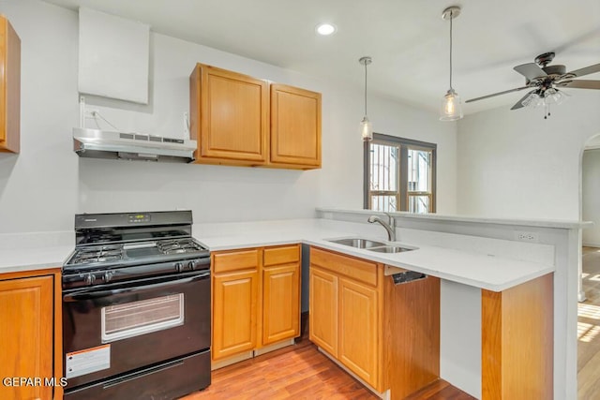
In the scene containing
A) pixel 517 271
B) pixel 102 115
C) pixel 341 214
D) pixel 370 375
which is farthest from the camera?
pixel 341 214

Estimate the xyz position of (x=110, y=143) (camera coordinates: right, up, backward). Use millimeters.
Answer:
(-1261, 373, -1901)

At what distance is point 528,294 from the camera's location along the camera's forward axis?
4.76ft

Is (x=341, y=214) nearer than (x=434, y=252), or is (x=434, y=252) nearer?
(x=434, y=252)

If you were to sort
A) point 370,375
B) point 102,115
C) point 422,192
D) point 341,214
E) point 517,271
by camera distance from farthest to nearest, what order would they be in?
point 422,192 → point 341,214 → point 102,115 → point 370,375 → point 517,271

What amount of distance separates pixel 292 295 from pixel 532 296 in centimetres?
160

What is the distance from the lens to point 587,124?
3570 millimetres

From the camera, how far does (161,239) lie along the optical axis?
233 cm

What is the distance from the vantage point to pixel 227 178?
2.74 metres

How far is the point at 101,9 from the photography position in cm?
209

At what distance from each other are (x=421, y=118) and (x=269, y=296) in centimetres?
370

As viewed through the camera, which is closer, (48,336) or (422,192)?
(48,336)

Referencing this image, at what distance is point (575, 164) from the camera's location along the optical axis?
3.68 meters

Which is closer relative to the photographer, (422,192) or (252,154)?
(252,154)

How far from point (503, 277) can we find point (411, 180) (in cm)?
334

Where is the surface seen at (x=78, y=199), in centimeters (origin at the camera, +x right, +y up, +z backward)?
(-165, 1, -213)

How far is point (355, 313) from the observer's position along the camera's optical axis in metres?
1.91

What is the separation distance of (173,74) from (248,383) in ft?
8.30

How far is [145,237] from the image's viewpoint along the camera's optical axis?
2291 mm

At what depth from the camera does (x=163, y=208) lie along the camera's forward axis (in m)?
2.44

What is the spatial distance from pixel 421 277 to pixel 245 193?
174 centimetres

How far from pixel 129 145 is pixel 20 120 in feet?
2.54

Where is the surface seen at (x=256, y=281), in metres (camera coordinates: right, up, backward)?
(-0.34, -0.63, -2.22)
